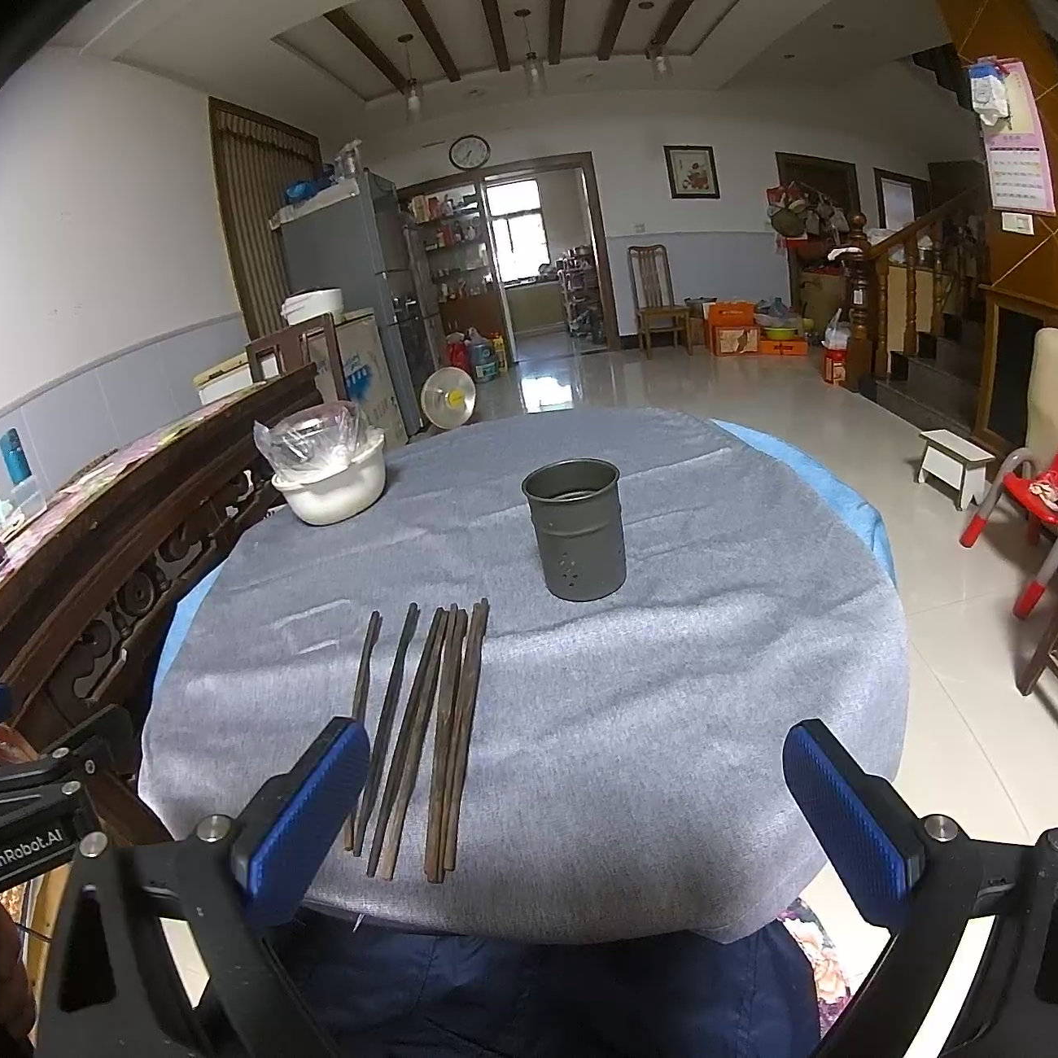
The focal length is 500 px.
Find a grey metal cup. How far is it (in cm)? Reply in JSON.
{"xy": [574, 509], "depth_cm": 37.1}
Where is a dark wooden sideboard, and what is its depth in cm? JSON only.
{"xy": [177, 516], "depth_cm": 55.5}
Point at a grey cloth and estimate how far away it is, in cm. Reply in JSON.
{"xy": [629, 802], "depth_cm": 26.4}
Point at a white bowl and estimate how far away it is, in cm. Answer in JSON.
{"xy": [326, 501], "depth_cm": 61.6}
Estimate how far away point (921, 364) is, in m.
2.117
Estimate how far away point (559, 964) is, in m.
0.196
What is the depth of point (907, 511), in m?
1.479
